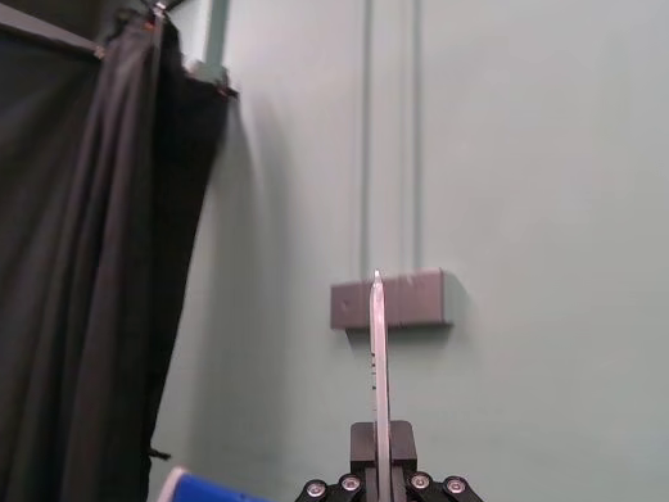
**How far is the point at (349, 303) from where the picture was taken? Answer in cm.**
95.6 centimetres.

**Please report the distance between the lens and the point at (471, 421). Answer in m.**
0.770 metres.

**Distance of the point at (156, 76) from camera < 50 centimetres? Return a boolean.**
False

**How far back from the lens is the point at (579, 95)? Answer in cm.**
74.1 centimetres.

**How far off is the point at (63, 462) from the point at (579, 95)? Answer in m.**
1.094 metres.

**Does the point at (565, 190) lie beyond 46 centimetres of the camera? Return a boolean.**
True

